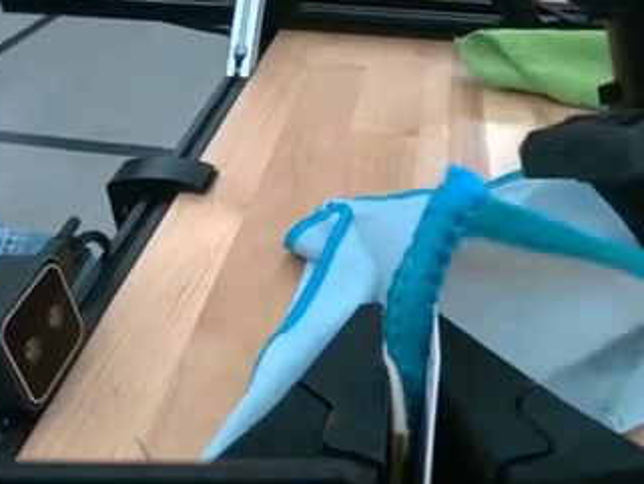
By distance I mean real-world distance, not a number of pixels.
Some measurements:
Euclidean distance pixel <69, 446> to pixel <183, 49>: 2.54 m
pixel <3, 41> distance from viewpoint: 2.65 m
pixel <183, 49> distance from lens: 2.60 m
